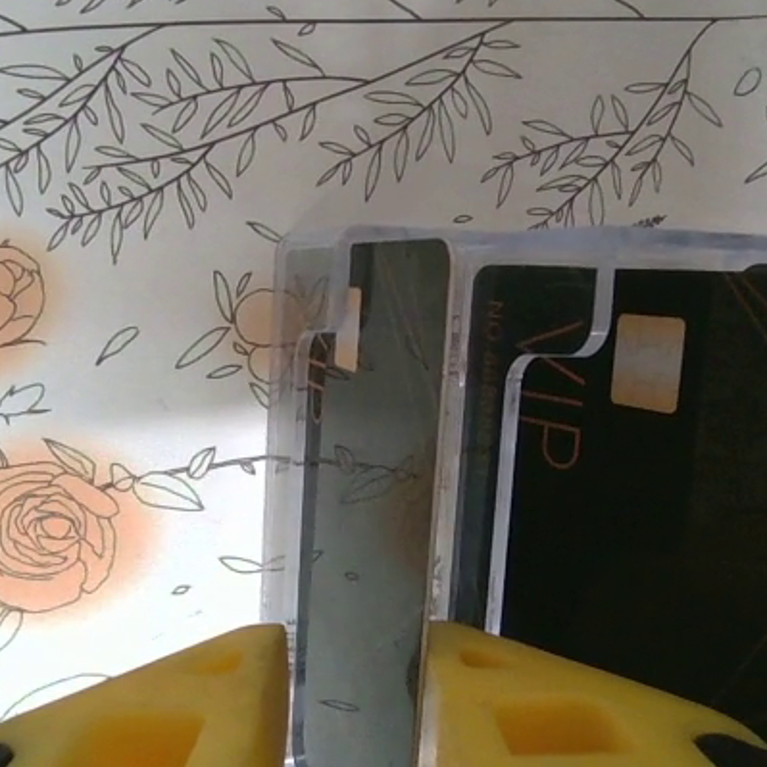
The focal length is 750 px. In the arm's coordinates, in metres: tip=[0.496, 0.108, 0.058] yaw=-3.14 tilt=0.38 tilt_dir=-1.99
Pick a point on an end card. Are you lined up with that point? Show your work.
End card: pixel (377, 487)
Spot straight below the gripper: (338, 622)
Error right in the image ≈ 0.006 m
Error up in the image ≈ 0.019 m
Image right, in the arm's axes = (cos(yaw), sin(yaw)) = (cos(-3.14), sin(-3.14)) = (-1.000, -0.002)
Image up, in the arm's axes = (-sin(yaw), cos(yaw)) = (0.002, -1.000)
Move = error right × image right + error up × image up = 0.006 × (-1.000, -0.002) + 0.019 × (0.002, -1.000) = (-0.006, -0.019) m
Target = tip + move = (0.496, 0.108) + (-0.006, -0.019) = (0.490, 0.089) m
Length of the move = √((-0.006)² + (-0.019)²) = 0.01992 m
Lined up (within 0.02 m)? 0.01992 < 0.02, so yes
